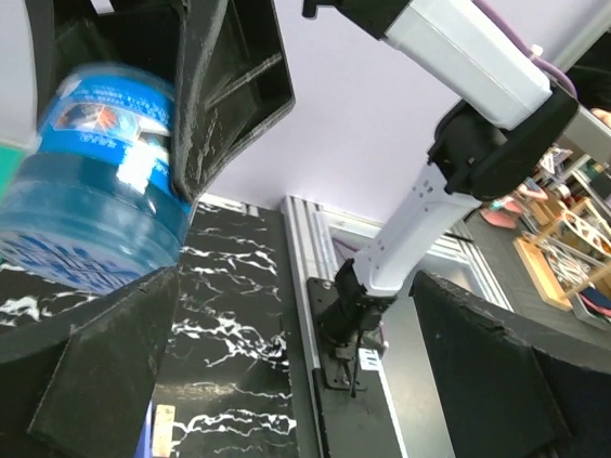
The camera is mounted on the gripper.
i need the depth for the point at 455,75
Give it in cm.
I'd say 33.8 cm.
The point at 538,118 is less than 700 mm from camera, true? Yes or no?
Yes.
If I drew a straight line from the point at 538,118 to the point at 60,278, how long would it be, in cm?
The distance is about 38.6 cm.
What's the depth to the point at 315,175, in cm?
Estimated at 87.2 cm.
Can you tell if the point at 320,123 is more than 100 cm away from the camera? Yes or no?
No.
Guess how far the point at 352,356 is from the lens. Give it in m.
Roughly 0.662 m from the viewpoint.
